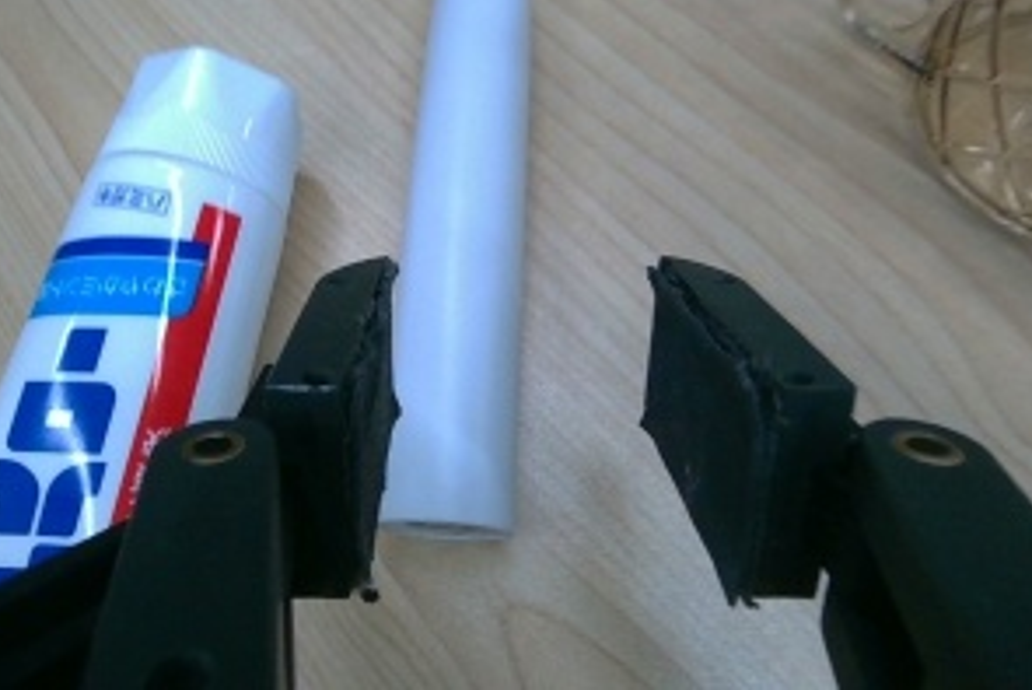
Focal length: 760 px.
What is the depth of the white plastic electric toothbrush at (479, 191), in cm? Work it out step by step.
Physical size ≈ 2.3 cm
Edges: (411, 187), (522, 194)
Apparent size = √((522 − 411)² + (194 − 187)²) = 111 px
Distance = focal length × physical size ÷ apparent size = 760 × 2.3 ÷ 111 = 15.7 cm
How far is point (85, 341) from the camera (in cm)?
12.8
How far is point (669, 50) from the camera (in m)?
0.190
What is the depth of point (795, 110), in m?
0.179
